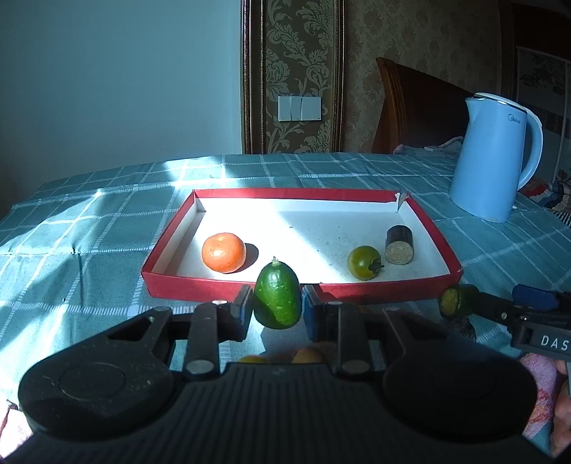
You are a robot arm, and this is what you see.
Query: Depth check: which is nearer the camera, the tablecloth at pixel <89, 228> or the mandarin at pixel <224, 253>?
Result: the mandarin
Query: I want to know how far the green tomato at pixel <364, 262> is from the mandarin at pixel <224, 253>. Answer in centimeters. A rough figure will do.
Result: ~13 centimeters
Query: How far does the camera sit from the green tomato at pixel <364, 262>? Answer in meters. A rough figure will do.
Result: ~0.24 meters
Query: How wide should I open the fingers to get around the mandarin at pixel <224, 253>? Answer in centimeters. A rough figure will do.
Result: ~4 centimeters
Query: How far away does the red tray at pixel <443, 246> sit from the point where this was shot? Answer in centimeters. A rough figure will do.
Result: ~26 centimeters
